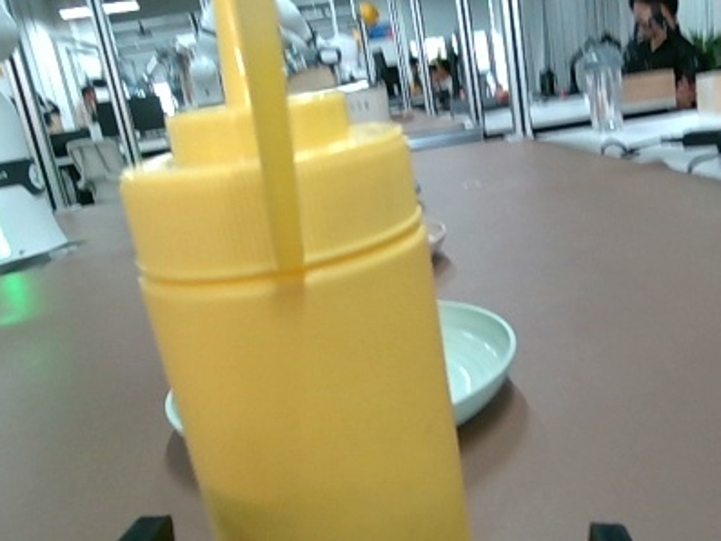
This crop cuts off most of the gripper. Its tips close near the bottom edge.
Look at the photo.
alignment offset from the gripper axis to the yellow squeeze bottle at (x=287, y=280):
Left by 1.6cm; up by 6.4cm
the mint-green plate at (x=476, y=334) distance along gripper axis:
27.9cm
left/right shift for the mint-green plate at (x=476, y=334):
Right by 4.0cm
